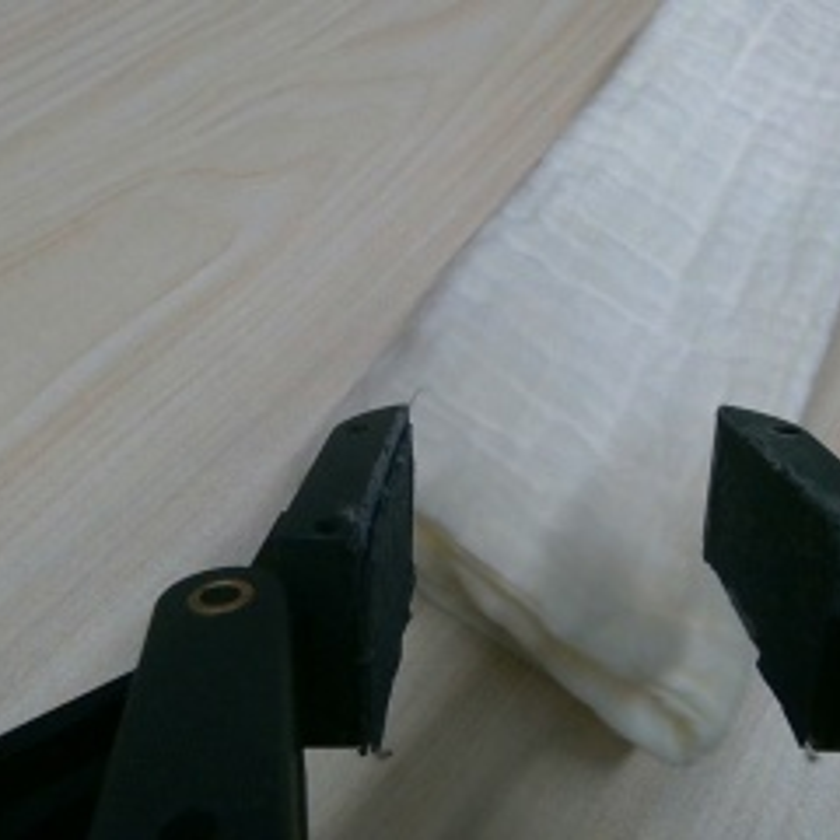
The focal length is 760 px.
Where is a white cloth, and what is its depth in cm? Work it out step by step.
Position in the image: (635, 306)
Endpoints: (452, 266), (808, 379)
Apparent size = sqrt((808 - 452)^2 + (379 - 266)^2) = 374 px
Actual size ≈ 8.1 cm
Distance from the camera = focal length * actual size / apparent size = 760 * 8.1 / 374 = 16.5 cm
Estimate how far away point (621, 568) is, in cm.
12.1
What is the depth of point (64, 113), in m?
0.18
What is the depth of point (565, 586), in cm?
11.7
